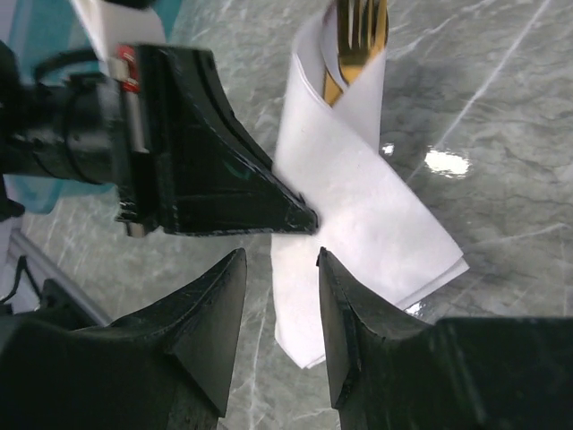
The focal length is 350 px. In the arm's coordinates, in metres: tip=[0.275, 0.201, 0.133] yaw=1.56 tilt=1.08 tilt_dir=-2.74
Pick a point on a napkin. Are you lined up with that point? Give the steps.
Napkin: at (377, 226)
Going straight down, the gripper lands at: (349, 251)
Offset right in the image ≈ 0.016 m
Offset up in the image ≈ 0.014 m
Image right, in the arm's axes = (cos(yaw), sin(yaw)) = (cos(1.56), sin(1.56)) = (0.011, 1.000)
Image up, in the arm's axes = (-sin(yaw), cos(yaw)) = (-1.000, 0.011)
Move = offset right × image right + offset up × image up = 0.016 × (0.011, 1.000) + 0.014 × (-1.000, 0.011) = (-0.014, 0.016) m
New position = tip + move = (0.275, 0.201) + (-0.014, 0.016) = (0.261, 0.217) m
Distance to move = √((-0.014)² + 0.016²) = 0.021 m
Lined up (within 0.02 m)? 0.021 ≥ 0.02, so no
